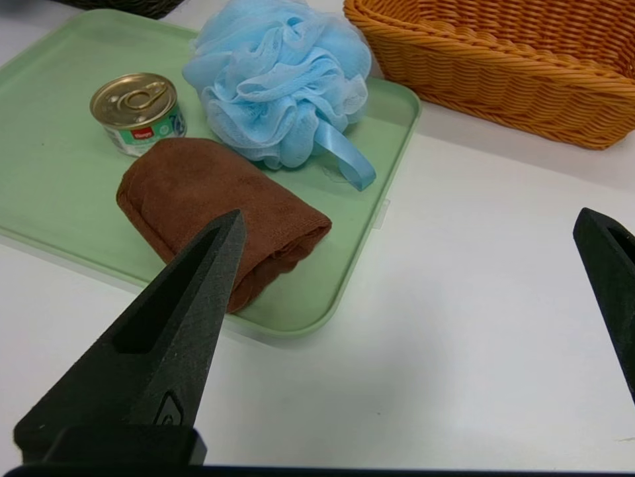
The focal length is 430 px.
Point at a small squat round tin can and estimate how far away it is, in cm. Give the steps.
Position in the image: (137, 113)
Endpoints: (104, 127), (176, 95)
Size in pixels = √((176 − 104)² + (127 − 95)²) = 79 px
Physical size ≈ 5.8 cm
Distance from the camera = focal length × physical size / size in pixels = 430 × 5.8 / 79 = 31.6 cm
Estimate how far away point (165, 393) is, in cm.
7.1
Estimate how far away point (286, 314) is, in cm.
28.5
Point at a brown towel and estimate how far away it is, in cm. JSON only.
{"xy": [190, 181], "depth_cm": 27.2}
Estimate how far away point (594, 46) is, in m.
0.443
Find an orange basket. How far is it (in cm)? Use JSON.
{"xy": [569, 70], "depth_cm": 30.9}
